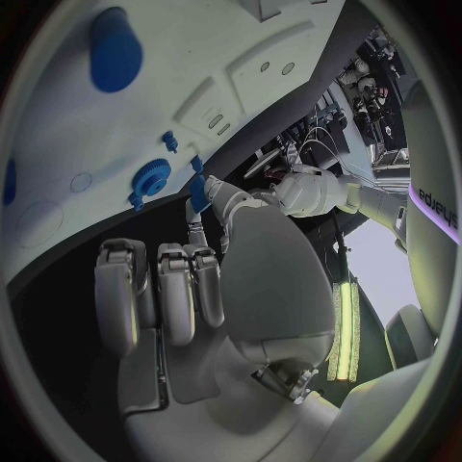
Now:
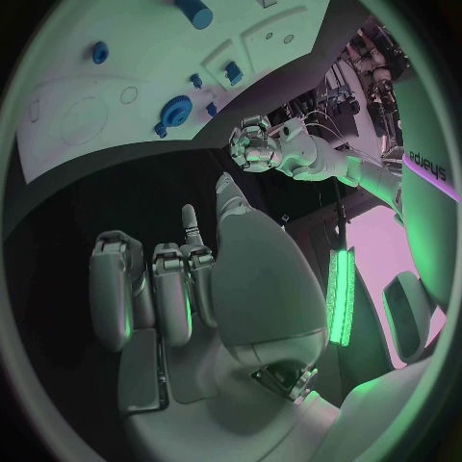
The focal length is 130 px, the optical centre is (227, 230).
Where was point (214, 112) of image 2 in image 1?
[199, 165]
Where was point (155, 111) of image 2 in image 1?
[123, 185]
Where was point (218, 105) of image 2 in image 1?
[203, 157]
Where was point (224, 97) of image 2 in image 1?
[210, 148]
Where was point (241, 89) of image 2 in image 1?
[230, 135]
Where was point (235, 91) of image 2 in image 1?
[222, 139]
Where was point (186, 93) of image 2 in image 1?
[160, 156]
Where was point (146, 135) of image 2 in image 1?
[120, 207]
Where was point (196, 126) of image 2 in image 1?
[181, 181]
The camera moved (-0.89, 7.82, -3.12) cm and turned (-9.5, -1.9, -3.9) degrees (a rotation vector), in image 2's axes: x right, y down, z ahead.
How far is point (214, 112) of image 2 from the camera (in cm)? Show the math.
Same point in image 1: (199, 165)
Lens distortion: too large to triangulate
Depth by eye ≈ 24.2 cm
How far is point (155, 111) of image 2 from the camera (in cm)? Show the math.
Same point in image 1: (123, 185)
Lens distortion: too large to triangulate
Depth by eye ≈ 15.8 cm
